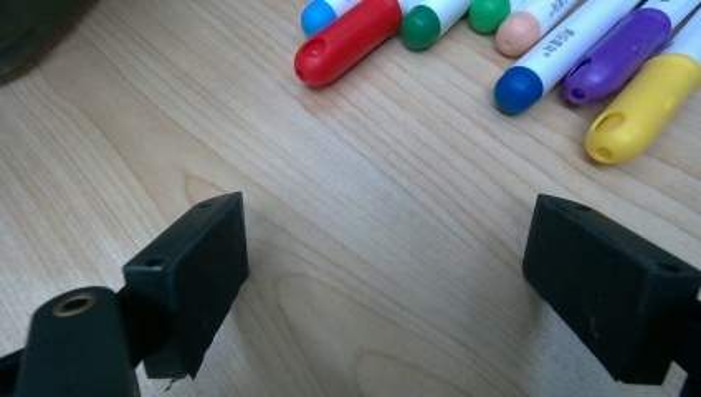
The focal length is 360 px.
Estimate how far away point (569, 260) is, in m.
0.074
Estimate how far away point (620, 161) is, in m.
0.109
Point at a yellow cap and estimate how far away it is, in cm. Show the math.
Position in the image: (629, 124)
Edge pixels: (623, 91), (662, 126)
Apparent size = √((662 - 623)² + (126 - 91)²) = 52 px
Real size ≈ 1.6 cm
Depth = focal length × real size / apparent size = 360 × 1.6 / 52 = 11.1 cm
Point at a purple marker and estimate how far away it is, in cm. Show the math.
Position in the image: (609, 63)
Edge pixels: (613, 28), (644, 60)
Apparent size = √((644 - 613)² + (60 - 28)²) = 45 px
Real size ≈ 1.6 cm
Depth = focal length × real size / apparent size = 360 × 1.6 / 45 = 12.8 cm
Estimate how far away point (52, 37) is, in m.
0.147
